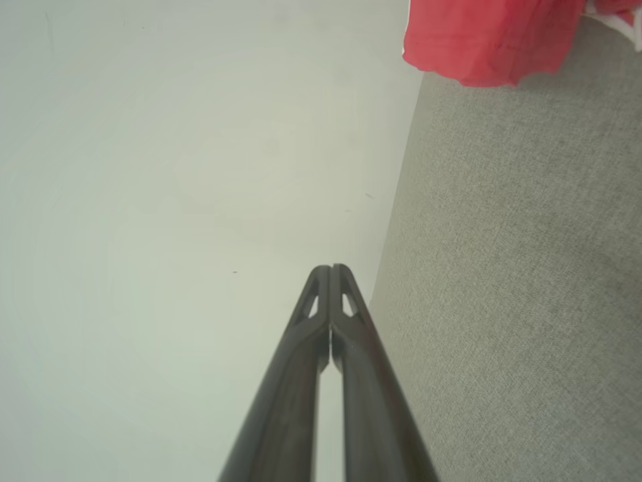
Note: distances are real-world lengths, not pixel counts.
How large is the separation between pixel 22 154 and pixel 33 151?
16 millimetres

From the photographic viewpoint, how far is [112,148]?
44.1cm

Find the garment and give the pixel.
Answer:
(490,41)

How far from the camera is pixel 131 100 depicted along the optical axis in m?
0.427

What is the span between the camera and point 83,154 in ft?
1.447

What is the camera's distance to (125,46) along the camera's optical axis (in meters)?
0.407

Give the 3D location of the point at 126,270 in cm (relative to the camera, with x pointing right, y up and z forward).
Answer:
(-28.2, -4.4, 49.1)

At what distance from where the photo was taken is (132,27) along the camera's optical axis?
403 millimetres

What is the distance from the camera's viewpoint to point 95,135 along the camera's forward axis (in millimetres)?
436

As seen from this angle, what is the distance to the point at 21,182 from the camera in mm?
448

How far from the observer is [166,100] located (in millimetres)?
428

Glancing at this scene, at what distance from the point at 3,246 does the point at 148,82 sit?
12.27 inches

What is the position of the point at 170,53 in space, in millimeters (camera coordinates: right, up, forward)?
(-178, 222, 413)

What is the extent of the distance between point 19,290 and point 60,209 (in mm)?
146
